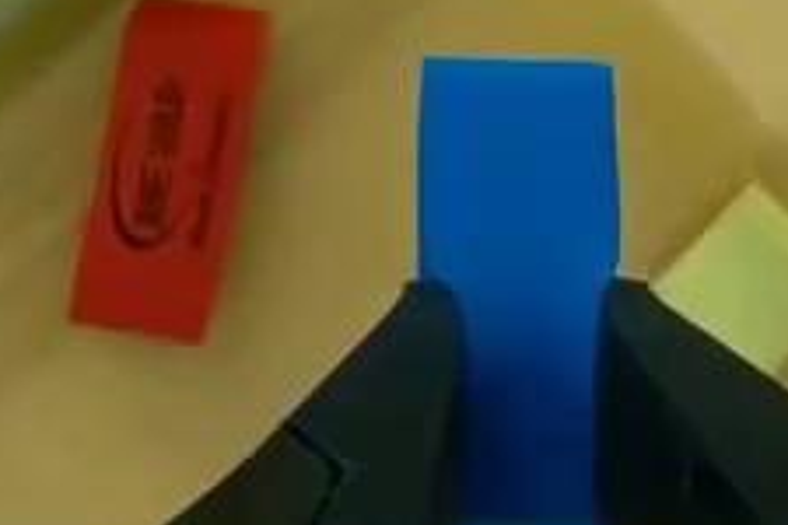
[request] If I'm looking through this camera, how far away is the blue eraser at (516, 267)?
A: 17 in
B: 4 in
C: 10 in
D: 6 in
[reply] B
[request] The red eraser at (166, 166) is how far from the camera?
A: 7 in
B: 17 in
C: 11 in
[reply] A
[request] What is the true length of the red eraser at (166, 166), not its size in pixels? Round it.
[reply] 2 in
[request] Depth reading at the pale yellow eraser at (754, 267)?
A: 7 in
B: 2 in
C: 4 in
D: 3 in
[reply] A
